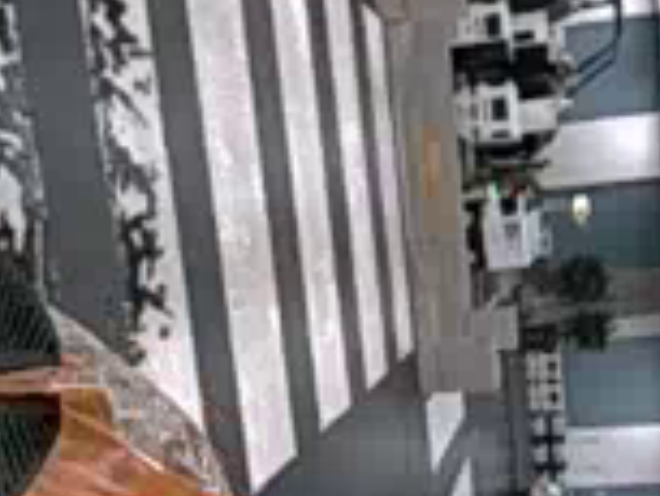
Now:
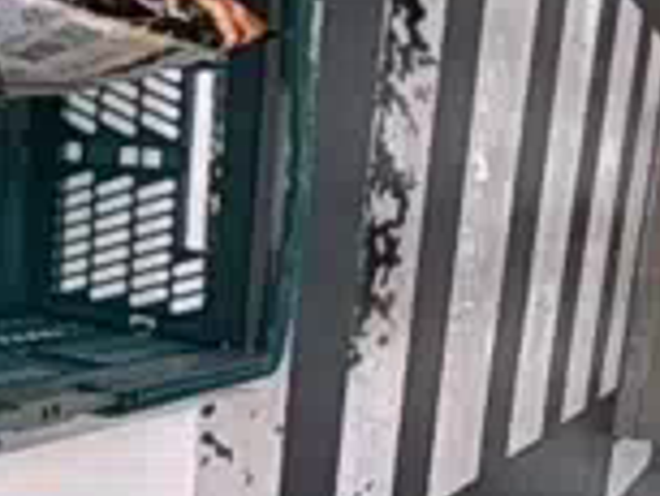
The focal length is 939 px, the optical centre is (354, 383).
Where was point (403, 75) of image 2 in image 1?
[117, 69]
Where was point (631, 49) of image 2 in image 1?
[345, 25]
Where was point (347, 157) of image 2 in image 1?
[82, 160]
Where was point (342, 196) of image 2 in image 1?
[86, 195]
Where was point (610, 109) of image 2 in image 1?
[339, 84]
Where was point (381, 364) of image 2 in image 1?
[168, 356]
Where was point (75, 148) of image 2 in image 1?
out of view
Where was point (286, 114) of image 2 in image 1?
out of view
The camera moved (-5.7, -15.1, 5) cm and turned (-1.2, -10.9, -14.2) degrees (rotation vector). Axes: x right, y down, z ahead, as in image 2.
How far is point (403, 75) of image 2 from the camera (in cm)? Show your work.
In image 1: (117, 69)
Lens distortion: small
Corrected for the turn = (117, 69) rotated by (1.2, 10.9, 14.2) degrees = (382, 28)
Disparity in y = 28 − 75 = -47 px
Pixels from centre = 28 − 383 = -355 px
Depth = (focal length × move down − pixels from centre × move ahead) / disparity = (939 × (-15.1) − (-355) × 5) / (-47) = (-14178.9 − (-1775)) / (-47) = -12403.9 / (-47) = 263.9 cm
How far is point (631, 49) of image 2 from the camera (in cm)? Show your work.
In image 1: (345, 25)
Lens distortion: small
Corrected for the turn = (345, 25) rotated by (1.2, 10.9, 14.2) degrees = (619, 24)
Disparity in y = 24 − 49 = -25 px
Pixels from centre = 24 − 383 = -359 px
Depth = (focal length × move down − pixels from centre × move ahead) / disparity = (939 × (-15.1) − (-359) × 5) / (-25) = (-14178.9 − (-1795)) / (-25) = -12383.9 / (-25) = 495.4 cm
